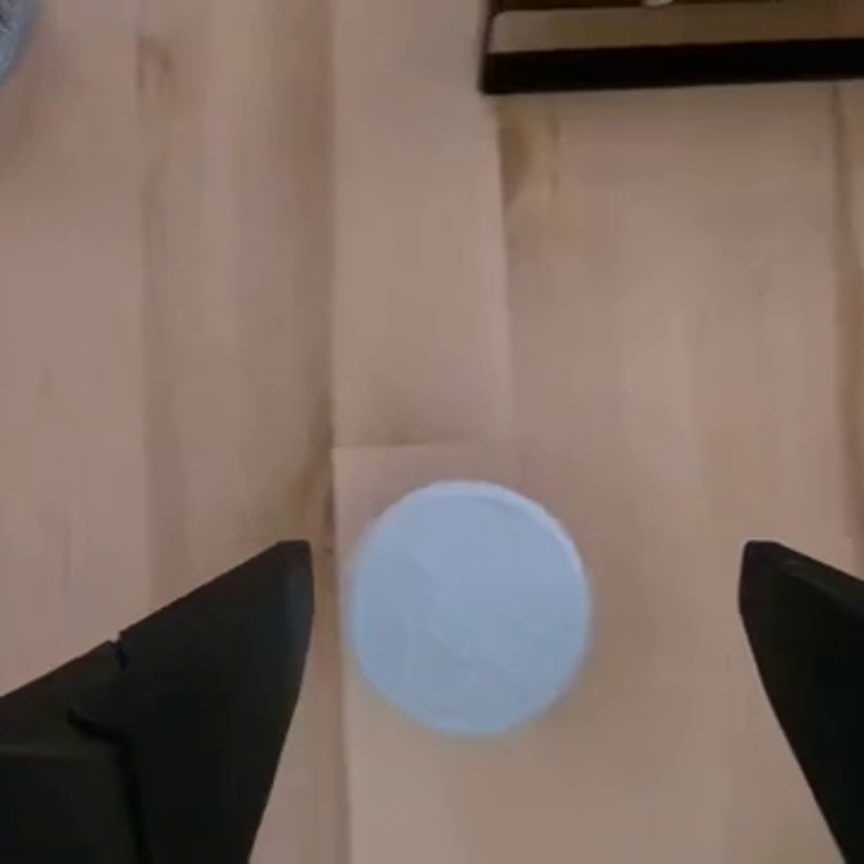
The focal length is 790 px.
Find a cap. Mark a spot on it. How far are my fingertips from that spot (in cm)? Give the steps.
Where the fingertips would meet: pixel (539, 574), depth ≈ 10.9 cm
Cap: pixel (469, 608), depth ≈ 11.7 cm
Ahead = object depth − fingertip depth = 11.7 − 10.9 = 0.8 cm
Right of the fingertips ≈ -1.0 cm
Down from the fingertips ≈ 0.6 cm
Distance = √(ahead² + right² + down²) = √(0.8² + (-1.0)² + 0.6²) = 1.4 cm
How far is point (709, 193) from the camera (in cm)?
20.1
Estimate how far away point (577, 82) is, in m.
0.201
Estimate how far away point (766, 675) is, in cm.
10.0
